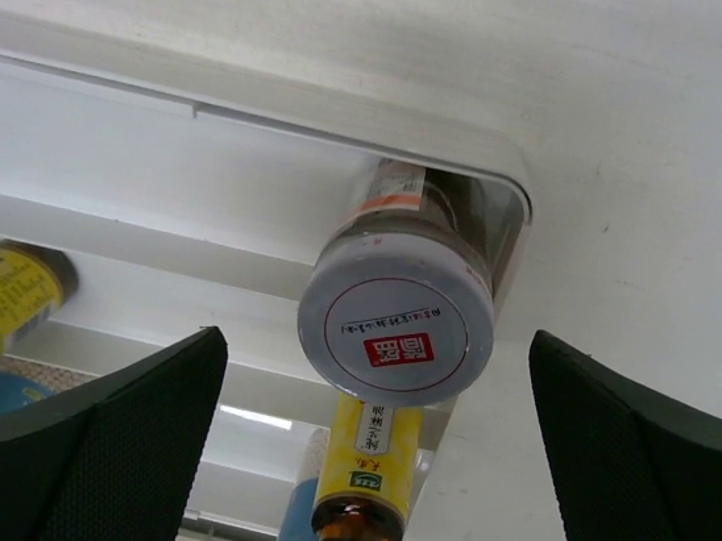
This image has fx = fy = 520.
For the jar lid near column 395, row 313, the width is 59 mm.
